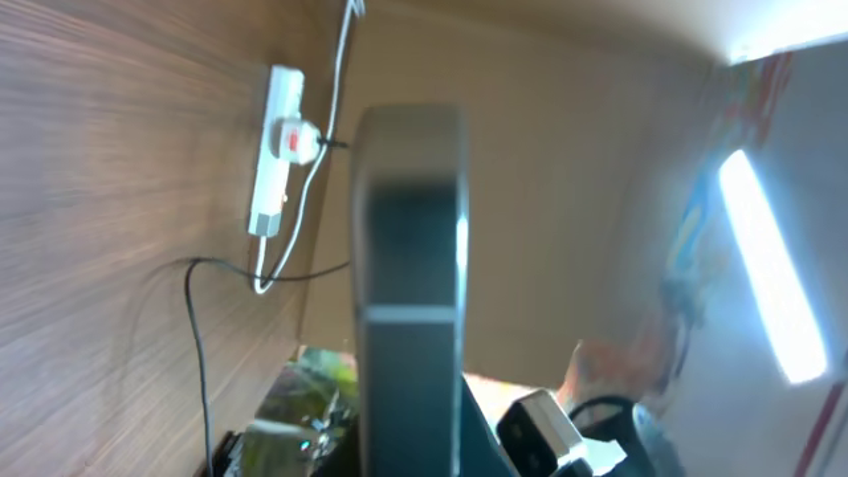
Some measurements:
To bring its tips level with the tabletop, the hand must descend 20 cm.
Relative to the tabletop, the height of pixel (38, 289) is 0 cm.
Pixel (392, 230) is 19 cm above the tabletop.
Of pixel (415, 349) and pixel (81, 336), pixel (415, 349) is higher.
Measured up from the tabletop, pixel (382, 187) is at 19 cm.
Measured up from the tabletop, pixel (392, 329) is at 19 cm.
